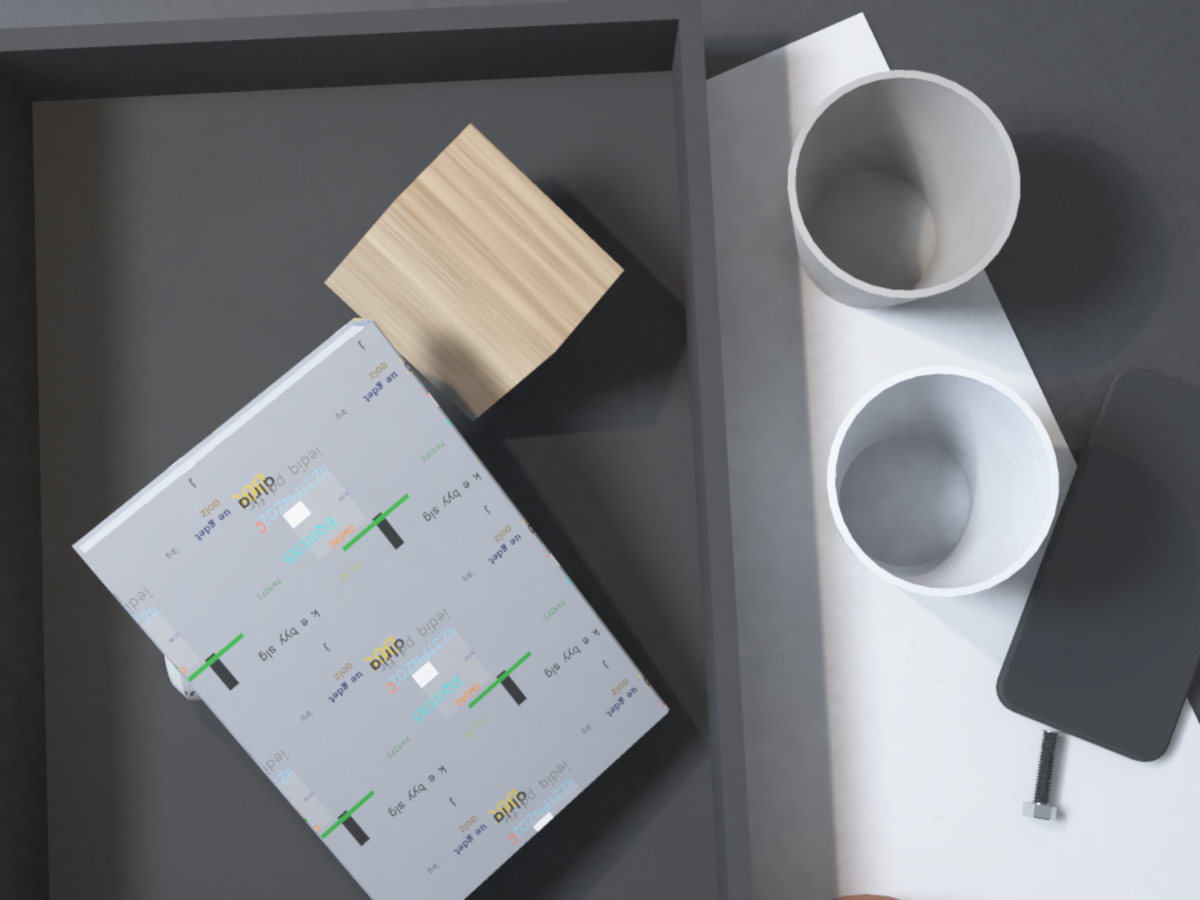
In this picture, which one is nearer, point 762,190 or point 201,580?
point 201,580

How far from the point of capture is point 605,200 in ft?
2.911

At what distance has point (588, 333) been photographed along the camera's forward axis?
881 millimetres

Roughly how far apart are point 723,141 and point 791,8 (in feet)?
0.224

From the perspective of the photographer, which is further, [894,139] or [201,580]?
[894,139]

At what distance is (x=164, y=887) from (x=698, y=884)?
0.225 meters

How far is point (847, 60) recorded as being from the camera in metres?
0.898

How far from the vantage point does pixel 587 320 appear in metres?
0.881

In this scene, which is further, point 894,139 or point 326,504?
point 894,139

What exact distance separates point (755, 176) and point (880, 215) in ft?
0.188

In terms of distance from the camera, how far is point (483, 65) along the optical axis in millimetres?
871

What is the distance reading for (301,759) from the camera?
76.7 centimetres

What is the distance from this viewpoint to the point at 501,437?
2.873 ft

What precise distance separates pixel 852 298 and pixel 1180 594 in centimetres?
19.1

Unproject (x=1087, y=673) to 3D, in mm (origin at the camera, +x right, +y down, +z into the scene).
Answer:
(207, 95, 861)

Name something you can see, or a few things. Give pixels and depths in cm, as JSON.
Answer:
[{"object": "bolt", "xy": [1043, 781], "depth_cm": 85.6}, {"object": "cup", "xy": [942, 481], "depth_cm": 87.4}]

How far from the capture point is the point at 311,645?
765mm

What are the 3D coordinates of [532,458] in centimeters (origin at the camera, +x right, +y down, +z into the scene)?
(-2.9, 0.4, 87.5)
